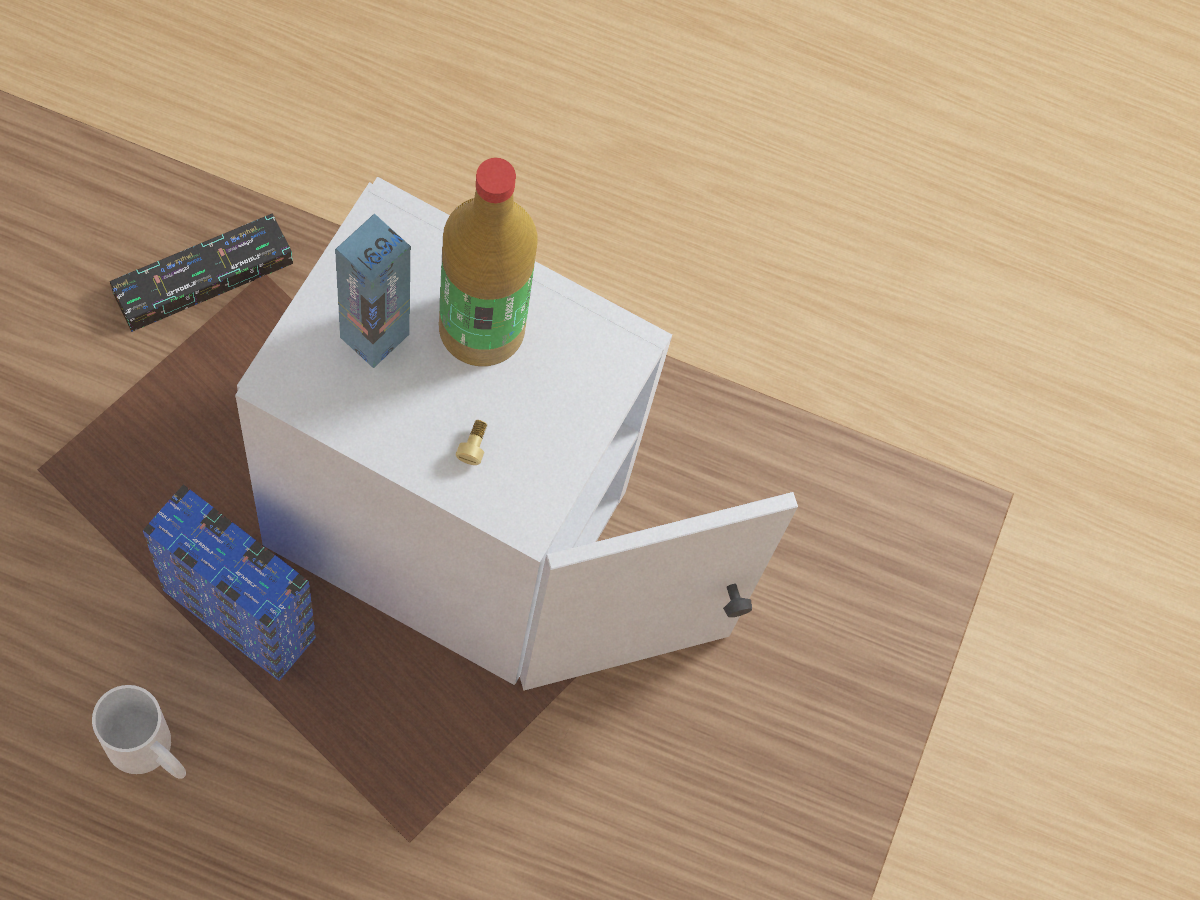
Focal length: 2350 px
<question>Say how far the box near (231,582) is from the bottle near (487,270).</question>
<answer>The direct distance between the box near (231,582) and the bottle near (487,270) works out to 1.7 feet.</answer>
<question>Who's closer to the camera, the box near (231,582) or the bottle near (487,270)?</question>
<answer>Depth-wise, of the box near (231,582) and the bottle near (487,270), the nearer is the bottle.</answer>
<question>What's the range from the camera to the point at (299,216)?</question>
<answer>Relative to the camera, the point at (299,216) sits at a depth of 8.4 feet.</answer>
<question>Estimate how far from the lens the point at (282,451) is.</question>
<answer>Seen from the camera, the point at (282,451) lies at a depth of 6.9 feet.</answer>
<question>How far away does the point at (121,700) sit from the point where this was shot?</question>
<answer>The z-distance from the camera to the point at (121,700) is 7.6 feet.</answer>
